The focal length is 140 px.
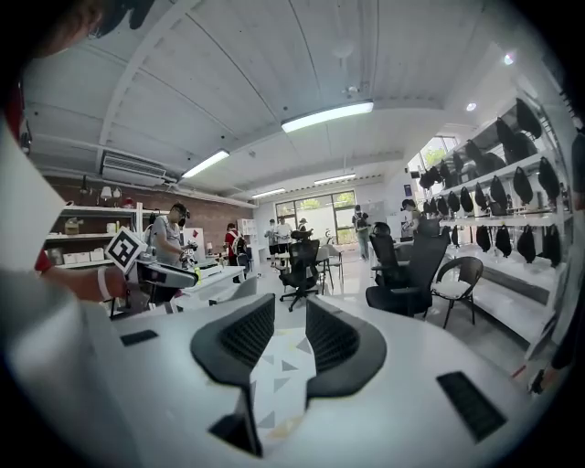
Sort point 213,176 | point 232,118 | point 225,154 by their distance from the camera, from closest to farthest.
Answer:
1. point 232,118
2. point 225,154
3. point 213,176

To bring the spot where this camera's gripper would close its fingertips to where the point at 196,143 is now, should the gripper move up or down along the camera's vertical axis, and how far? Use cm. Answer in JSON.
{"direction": "up", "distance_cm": 156.1}

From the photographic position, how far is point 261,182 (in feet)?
13.330

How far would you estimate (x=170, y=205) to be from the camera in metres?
2.929

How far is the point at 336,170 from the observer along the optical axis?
3420 mm

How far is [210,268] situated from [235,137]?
6.977 feet

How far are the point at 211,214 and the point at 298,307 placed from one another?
3.981 meters

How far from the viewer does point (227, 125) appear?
5.627 feet

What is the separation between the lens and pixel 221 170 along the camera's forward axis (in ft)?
9.972

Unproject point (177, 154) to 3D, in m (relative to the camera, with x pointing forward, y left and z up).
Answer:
(2.008, 2.194, 1.443)

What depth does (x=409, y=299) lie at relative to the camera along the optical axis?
77.1cm

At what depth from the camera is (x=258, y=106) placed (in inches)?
58.01

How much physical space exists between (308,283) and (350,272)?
1.735 metres

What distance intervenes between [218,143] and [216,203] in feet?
9.200

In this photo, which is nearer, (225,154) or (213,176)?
(225,154)

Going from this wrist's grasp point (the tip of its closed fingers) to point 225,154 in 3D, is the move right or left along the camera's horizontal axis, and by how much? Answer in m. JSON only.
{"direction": "left", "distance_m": 1.043}

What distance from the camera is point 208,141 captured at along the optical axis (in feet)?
6.386

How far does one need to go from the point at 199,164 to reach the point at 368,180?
16.064 ft

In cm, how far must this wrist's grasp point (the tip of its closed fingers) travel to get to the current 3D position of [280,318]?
196.8

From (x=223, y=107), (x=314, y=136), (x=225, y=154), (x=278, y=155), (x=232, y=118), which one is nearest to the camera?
(x=223, y=107)

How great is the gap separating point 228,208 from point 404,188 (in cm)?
654.8

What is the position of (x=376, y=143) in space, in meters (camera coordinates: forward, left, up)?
(2.492, -1.873, 1.885)

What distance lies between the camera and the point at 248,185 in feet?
13.860

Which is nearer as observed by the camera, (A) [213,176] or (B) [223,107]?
(B) [223,107]

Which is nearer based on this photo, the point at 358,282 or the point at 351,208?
the point at 358,282

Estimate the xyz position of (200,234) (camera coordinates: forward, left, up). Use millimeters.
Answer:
(3114, 2301, -143)

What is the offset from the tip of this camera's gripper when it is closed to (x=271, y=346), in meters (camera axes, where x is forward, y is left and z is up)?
(0.390, 0.085, -0.470)
